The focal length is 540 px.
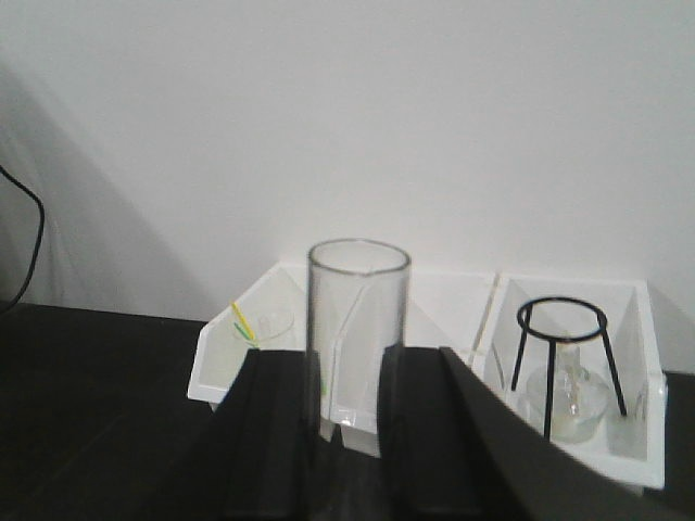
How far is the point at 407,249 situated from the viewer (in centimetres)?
70.7

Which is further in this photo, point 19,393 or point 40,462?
point 19,393

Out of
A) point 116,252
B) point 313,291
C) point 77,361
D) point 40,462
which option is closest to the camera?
point 313,291

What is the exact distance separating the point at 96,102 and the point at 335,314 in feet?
2.652

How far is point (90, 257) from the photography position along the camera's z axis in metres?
0.947

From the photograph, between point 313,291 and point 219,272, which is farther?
point 219,272

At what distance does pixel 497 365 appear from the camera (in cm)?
57.2

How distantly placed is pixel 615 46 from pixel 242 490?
58.1 centimetres

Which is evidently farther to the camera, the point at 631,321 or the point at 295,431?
the point at 631,321

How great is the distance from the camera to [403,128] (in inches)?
25.35

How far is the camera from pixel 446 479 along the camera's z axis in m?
0.080

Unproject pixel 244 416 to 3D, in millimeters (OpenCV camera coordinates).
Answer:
(-18, 30, 93)

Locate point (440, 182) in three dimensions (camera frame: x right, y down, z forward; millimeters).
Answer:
(110, -74, 654)

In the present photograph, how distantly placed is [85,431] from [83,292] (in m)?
0.389

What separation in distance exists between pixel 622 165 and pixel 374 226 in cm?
29.8

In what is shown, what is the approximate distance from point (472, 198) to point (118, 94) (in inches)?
20.69

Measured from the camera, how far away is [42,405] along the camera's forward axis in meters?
0.737

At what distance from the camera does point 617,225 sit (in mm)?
599

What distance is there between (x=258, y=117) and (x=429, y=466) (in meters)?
0.672

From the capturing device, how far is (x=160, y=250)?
875mm

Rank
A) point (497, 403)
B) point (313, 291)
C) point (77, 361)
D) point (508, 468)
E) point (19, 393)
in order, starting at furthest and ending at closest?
point (77, 361), point (19, 393), point (313, 291), point (497, 403), point (508, 468)

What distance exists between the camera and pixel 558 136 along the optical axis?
23.01 inches

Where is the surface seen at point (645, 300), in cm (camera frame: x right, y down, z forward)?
(31.5, 6.1, 57.7)
